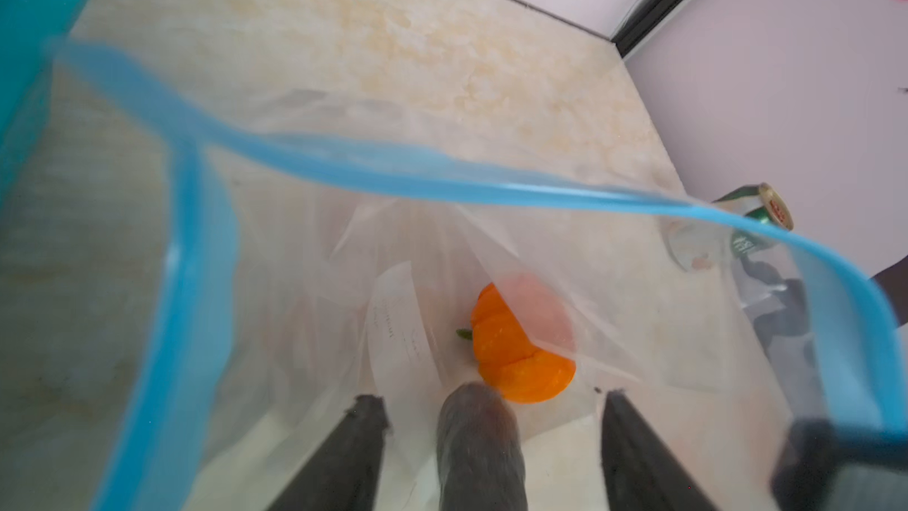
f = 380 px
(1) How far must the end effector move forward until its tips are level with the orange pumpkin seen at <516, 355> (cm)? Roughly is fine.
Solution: 10
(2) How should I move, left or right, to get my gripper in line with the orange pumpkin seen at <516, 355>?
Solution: right
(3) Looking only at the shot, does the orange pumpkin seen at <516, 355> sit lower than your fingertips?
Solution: no
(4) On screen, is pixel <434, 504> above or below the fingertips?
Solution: below
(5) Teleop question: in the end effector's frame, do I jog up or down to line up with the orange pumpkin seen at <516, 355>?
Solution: down
